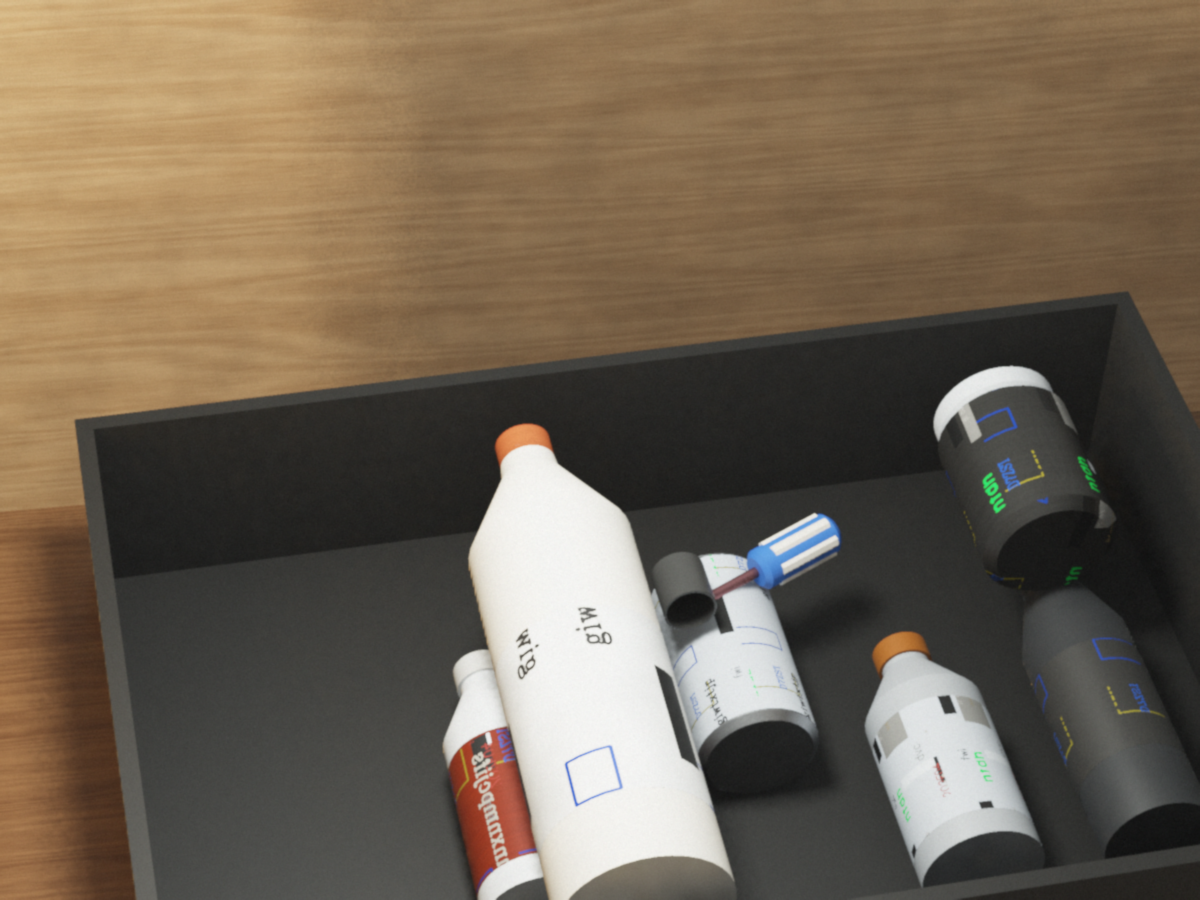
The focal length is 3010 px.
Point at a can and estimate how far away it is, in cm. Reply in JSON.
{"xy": [741, 688], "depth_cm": 156.7}
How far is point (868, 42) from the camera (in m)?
2.012
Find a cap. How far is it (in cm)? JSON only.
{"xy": [684, 591], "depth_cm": 157.1}
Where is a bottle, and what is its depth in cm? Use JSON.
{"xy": [1109, 723], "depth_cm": 156.7}
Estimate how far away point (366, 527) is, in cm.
171.3
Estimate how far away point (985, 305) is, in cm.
219.6
